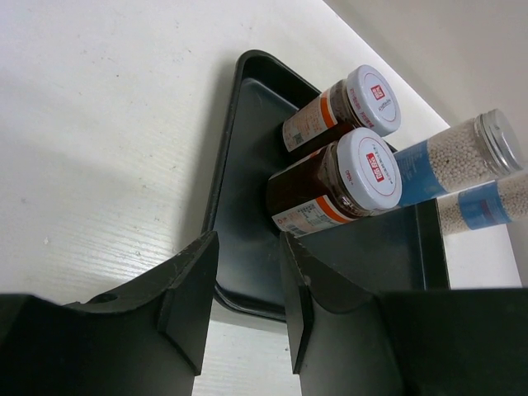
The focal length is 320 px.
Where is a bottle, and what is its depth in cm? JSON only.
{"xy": [347, 181], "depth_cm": 21.0}
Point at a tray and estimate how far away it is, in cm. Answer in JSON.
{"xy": [384, 247], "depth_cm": 37.6}
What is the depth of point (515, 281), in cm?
63.7
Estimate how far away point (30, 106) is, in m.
0.189
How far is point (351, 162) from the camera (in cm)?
20.7
